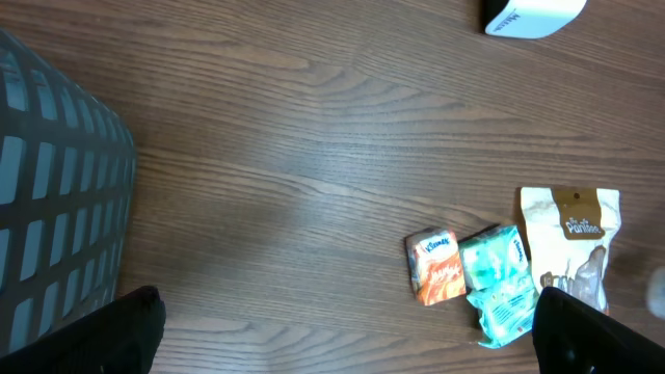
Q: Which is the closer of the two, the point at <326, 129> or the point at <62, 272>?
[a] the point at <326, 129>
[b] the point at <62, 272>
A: b
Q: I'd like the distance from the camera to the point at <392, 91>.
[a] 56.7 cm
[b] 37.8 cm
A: b
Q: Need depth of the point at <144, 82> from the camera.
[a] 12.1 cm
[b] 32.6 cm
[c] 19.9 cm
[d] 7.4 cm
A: b
